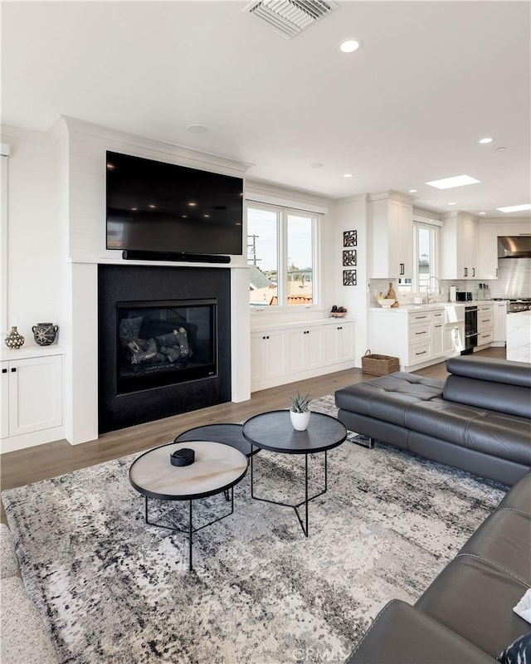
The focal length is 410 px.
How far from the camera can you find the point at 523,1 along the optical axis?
2043 millimetres

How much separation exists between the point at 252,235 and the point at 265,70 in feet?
9.66

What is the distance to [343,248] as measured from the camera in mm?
6586

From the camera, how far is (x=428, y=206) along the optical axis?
721 centimetres

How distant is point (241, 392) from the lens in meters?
4.74

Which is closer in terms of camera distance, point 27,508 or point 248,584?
point 248,584

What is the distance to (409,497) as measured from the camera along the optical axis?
2486mm

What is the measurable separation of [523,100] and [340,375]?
12.6ft

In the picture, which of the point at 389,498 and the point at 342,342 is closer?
the point at 389,498

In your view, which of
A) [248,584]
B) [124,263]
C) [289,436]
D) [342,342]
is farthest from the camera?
[342,342]

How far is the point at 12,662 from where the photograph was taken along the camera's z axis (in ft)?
3.12

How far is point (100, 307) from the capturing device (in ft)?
11.9

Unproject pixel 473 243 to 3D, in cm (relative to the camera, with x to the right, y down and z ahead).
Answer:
(431, -183, 841)

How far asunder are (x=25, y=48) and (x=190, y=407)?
10.6 feet

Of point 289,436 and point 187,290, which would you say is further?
point 187,290

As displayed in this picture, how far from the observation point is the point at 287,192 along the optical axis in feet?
19.0

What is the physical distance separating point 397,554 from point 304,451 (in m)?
0.65

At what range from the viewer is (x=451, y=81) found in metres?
2.82

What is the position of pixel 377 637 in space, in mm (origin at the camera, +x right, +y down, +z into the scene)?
(263, 721, 956)

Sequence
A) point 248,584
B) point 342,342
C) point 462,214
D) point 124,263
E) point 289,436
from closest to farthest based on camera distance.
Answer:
point 248,584, point 289,436, point 124,263, point 342,342, point 462,214

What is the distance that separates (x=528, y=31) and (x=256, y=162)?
2.74 meters

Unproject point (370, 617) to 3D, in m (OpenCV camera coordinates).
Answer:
(0.41, 1.11, 1.58)

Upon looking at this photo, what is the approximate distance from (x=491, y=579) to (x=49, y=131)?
4.32 metres
